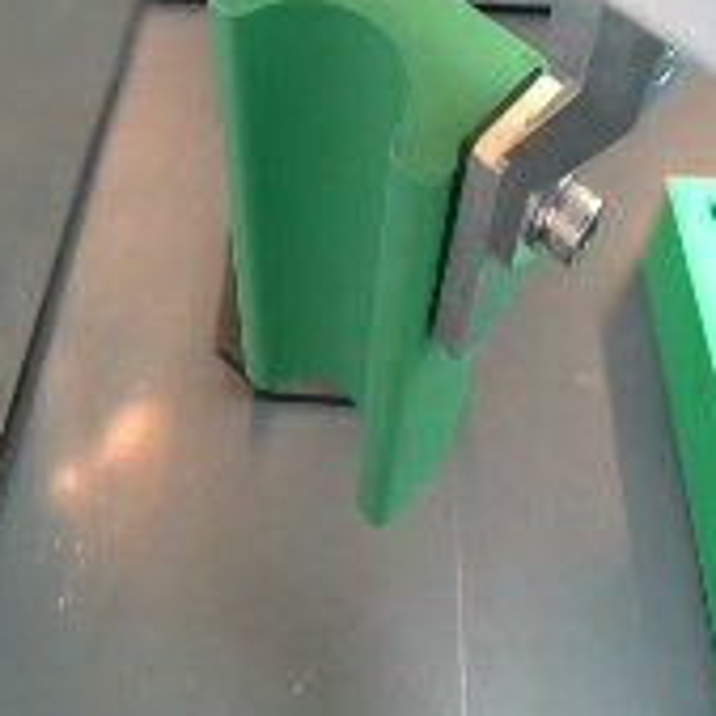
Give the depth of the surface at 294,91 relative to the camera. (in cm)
14.7 centimeters, roughly.

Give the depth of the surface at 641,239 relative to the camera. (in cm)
43.6 centimeters, roughly.

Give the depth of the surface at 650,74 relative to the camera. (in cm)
9.2 centimeters, roughly.

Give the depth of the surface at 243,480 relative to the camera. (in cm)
35.6 centimeters, roughly.

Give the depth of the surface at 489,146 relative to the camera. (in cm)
11.1 centimeters, roughly.

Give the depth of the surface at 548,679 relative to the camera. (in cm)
31.6 centimeters, roughly.

